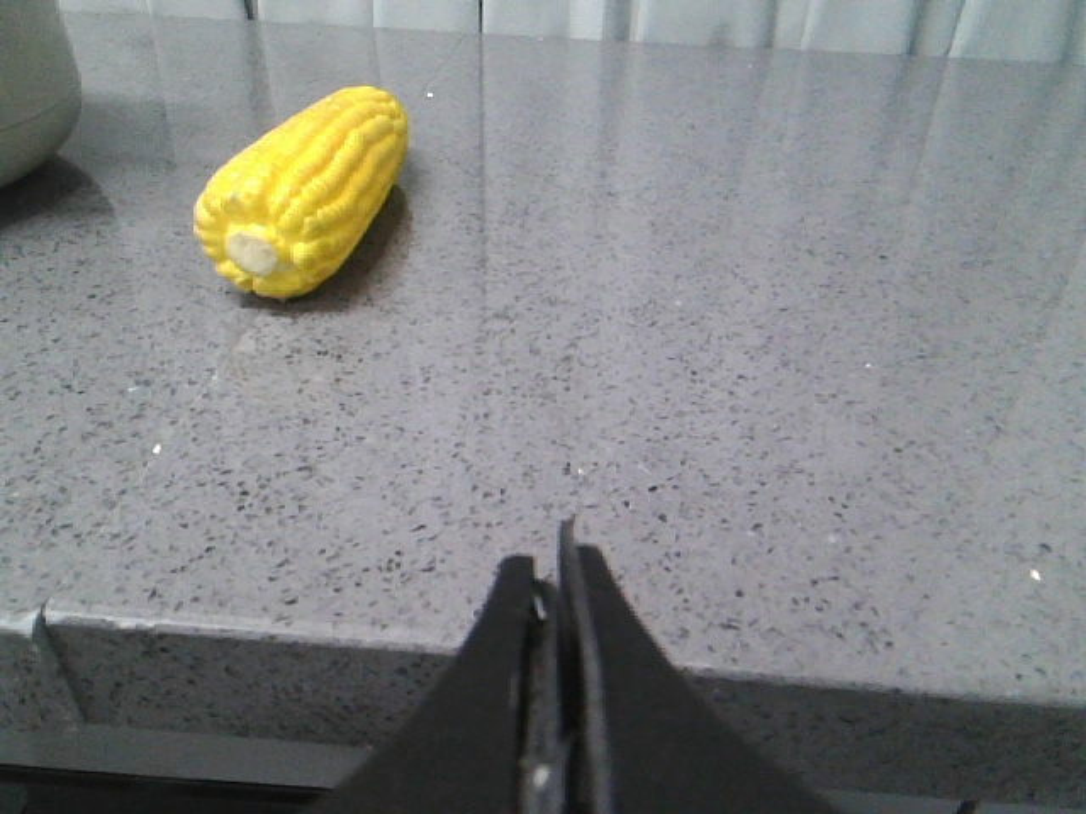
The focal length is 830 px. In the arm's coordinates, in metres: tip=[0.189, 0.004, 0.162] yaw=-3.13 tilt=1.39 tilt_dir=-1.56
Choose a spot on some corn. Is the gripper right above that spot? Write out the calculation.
Corn: at (304, 168)
Spot straight below the gripper: below the picture
Gap right in the picture ~ -0.083 m
Gap up in the picture ~ 0.202 m
Picture right, in the arm's axes = (cos(yaw), sin(yaw)) = (cos(-3.13), sin(-3.13)) = (-1.000, -0.012)
Picture up, in the arm's axes = (-sin(yaw), cos(yaw)) = (0.012, -1.000)
Move = gap right * picture right + gap up * picture up = -0.083 * (-1.000, -0.012) + 0.202 * (0.012, -1.000) = (0.085, -0.201) m
Goal = tip + move = (0.189, 0.004) + (0.085, -0.201) = (0.274, -0.197) m
Length of the move = sqrt(0.085**2 + (-0.201)**2) = 0.218 m
Lined up (within 0.02 m)? 0.218 >= 0.02, so no
